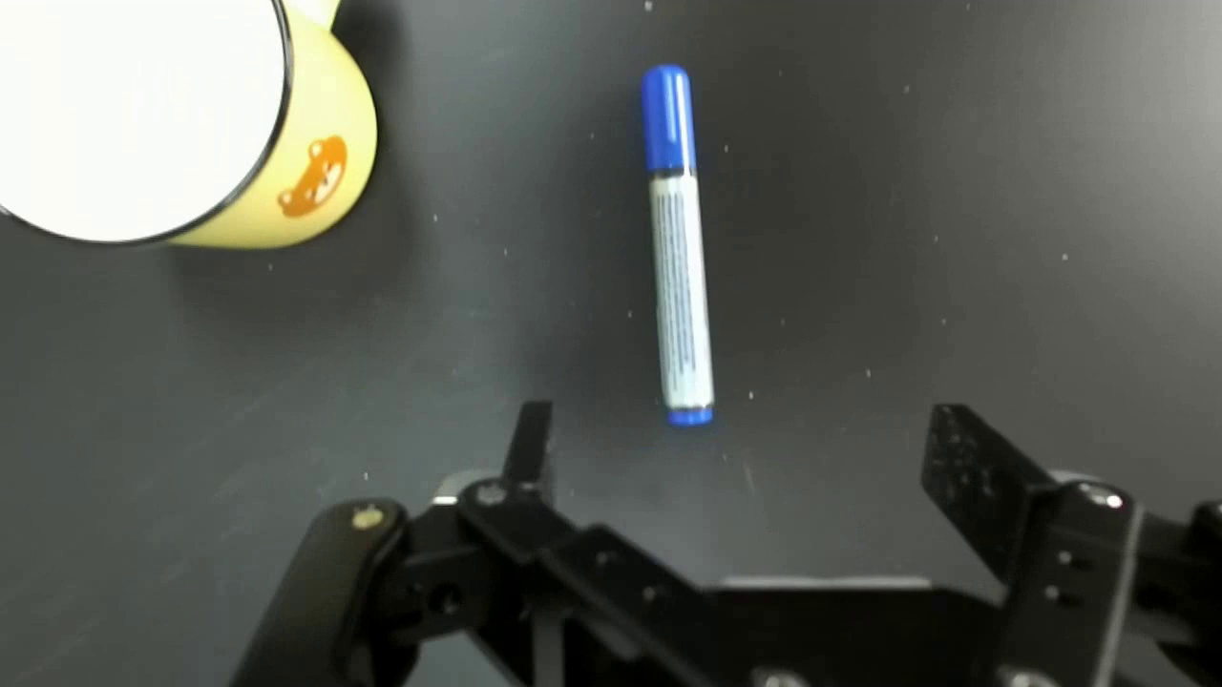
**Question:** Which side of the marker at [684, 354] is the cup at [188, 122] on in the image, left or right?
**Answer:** left

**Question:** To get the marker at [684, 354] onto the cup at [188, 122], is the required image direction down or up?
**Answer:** up

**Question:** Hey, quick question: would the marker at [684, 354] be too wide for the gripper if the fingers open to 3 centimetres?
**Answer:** No

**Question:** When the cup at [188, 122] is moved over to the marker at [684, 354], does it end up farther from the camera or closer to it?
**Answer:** farther

